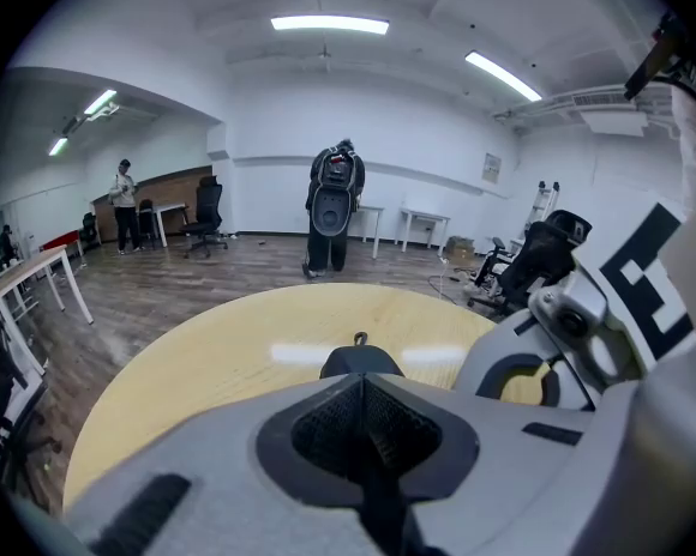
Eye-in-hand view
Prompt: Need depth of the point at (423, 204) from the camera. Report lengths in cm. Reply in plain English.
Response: The estimated depth of the point at (423, 204) from the camera is 333.9 centimetres.

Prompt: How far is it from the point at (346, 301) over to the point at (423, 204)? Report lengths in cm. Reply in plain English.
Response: The distance of the point at (346, 301) from the point at (423, 204) is about 371.4 centimetres.

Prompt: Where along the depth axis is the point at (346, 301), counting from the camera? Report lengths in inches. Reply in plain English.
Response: The point at (346, 301) is at a depth of 12.0 inches.

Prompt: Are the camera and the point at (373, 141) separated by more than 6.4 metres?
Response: no

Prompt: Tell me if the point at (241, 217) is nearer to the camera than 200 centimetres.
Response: no

